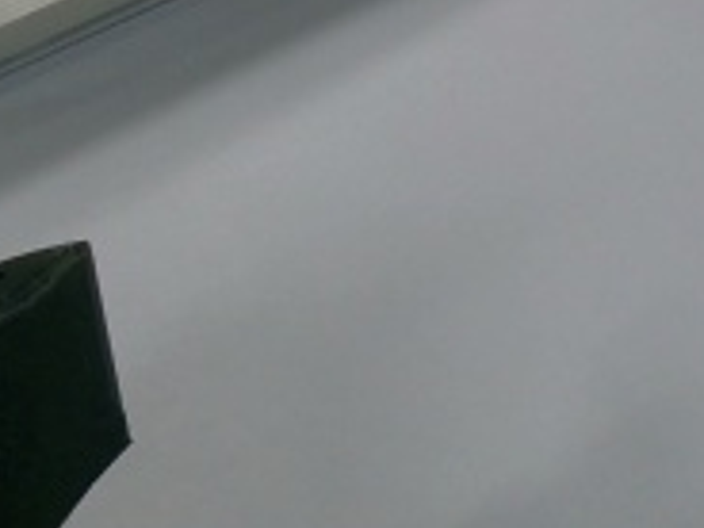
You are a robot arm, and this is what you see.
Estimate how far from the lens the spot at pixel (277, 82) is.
0.241 m
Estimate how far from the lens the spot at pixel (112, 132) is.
0.234 m
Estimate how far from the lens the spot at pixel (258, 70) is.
0.245 m
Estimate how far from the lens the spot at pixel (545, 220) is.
0.200 m
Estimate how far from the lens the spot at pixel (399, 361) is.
0.179 m
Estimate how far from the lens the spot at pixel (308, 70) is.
0.244 m
